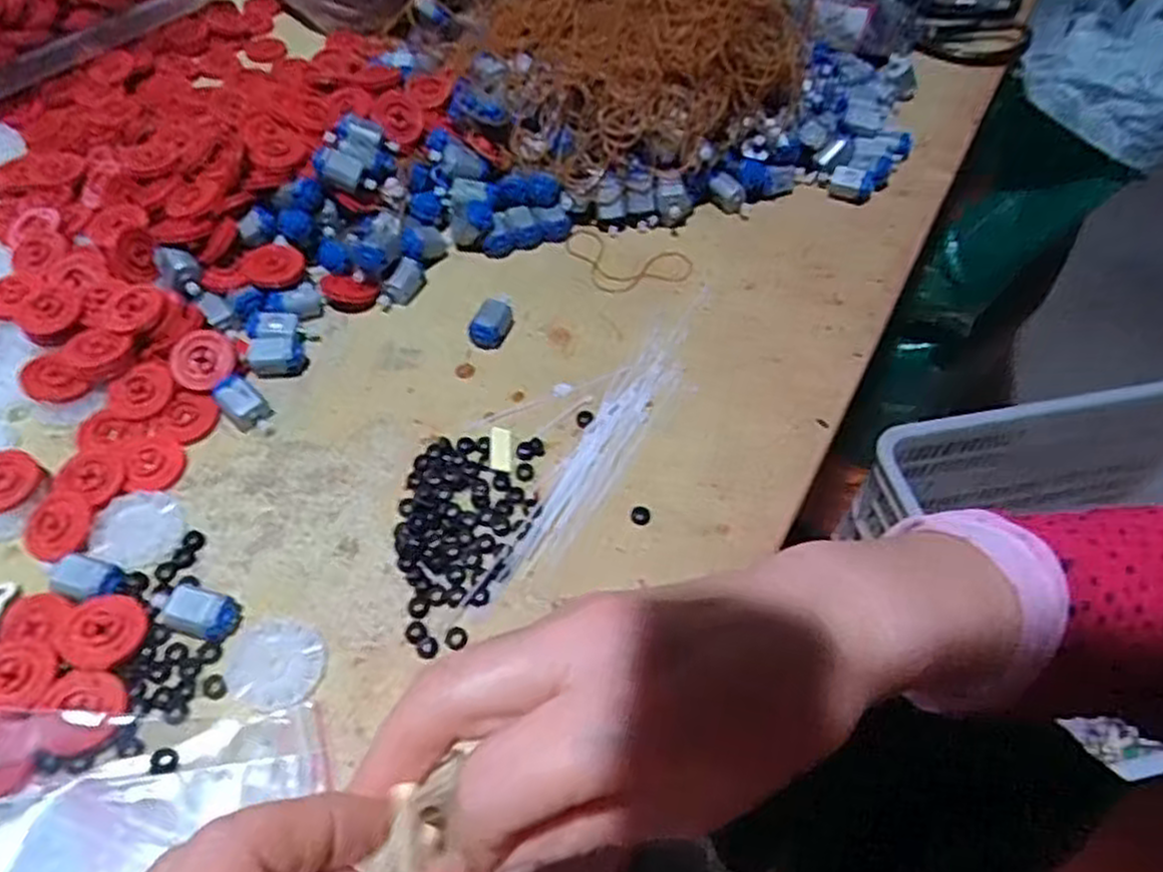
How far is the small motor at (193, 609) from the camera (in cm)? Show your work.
Endpoints: (164, 602), (238, 625)
Real size ≈ 3.4 cm
Size in the image = √((238 - 164)² + (625 - 602)²) = 77 px
Focal length ≈ 800 px
Distance from the camera = focal length × real size / size in the image = 800 × 3.4 / 77 = 35.3 cm
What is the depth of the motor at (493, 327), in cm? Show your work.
Endpoints: (506, 301), (476, 347)
Real size ≈ 3.2 cm
Size in the image = √((506 - 476)² + (347 - 301)²) = 55 px
Distance from the camera = focal length × real size / size in the image = 800 × 3.2 / 55 = 46.5 cm
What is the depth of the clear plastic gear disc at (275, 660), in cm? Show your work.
Endpoints: (223, 665), (327, 665)
Real size ≈ 4.4 cm
Size in the image = 327 - 223 = 104 px
Distance from the camera = focal length × real size / size in the image = 800 × 4.4 / 104 = 33.8 cm
